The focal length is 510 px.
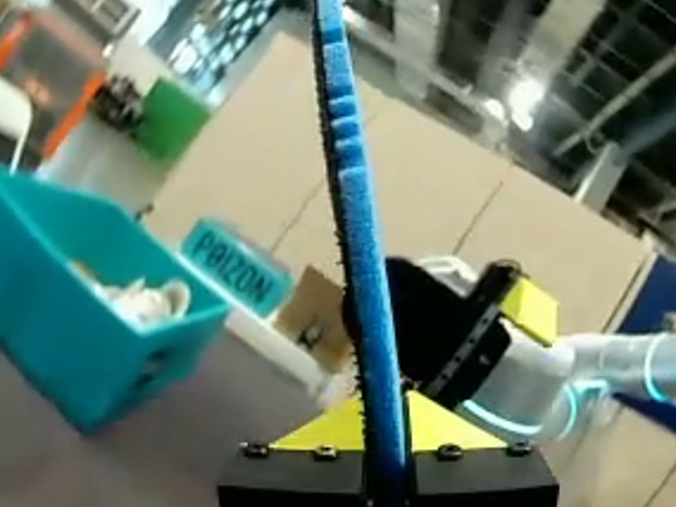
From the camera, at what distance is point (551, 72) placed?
6.348 m

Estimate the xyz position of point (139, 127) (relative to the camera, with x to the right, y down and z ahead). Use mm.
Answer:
(-3011, -1804, 6959)

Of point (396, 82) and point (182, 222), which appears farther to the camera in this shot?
point (396, 82)

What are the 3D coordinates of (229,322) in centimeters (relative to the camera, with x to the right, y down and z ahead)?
(-38.2, 24.6, 173.9)

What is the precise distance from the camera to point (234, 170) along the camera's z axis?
2.737m

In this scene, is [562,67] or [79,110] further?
[562,67]

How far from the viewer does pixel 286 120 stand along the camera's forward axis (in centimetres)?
271.0

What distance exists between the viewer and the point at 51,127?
2.791 metres

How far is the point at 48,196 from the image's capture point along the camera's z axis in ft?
2.149

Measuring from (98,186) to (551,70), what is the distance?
236.41 inches

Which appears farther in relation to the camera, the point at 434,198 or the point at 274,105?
the point at 274,105

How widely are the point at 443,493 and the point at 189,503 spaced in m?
0.514

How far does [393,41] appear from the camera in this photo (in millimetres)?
7973

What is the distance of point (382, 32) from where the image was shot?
7.972m

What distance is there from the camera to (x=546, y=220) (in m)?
2.229

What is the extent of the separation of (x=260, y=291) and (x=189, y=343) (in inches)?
42.47

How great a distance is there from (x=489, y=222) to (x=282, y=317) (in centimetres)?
113.9
